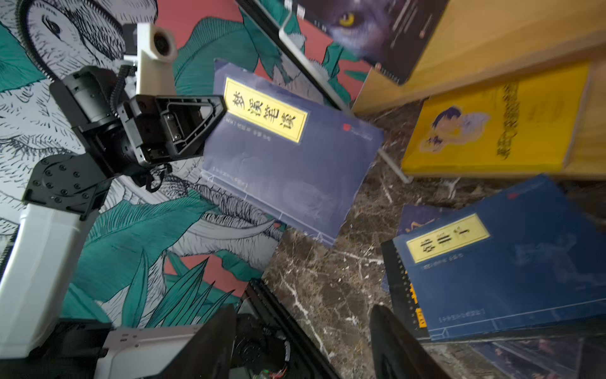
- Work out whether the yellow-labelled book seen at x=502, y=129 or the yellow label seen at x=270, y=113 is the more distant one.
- the yellow-labelled book
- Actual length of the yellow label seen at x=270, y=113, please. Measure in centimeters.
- ~9.3 centimeters
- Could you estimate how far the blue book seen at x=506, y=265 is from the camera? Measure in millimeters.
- ~241 millimeters
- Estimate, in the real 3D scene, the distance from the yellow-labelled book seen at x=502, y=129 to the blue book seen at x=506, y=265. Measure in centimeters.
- ~19.2 centimeters
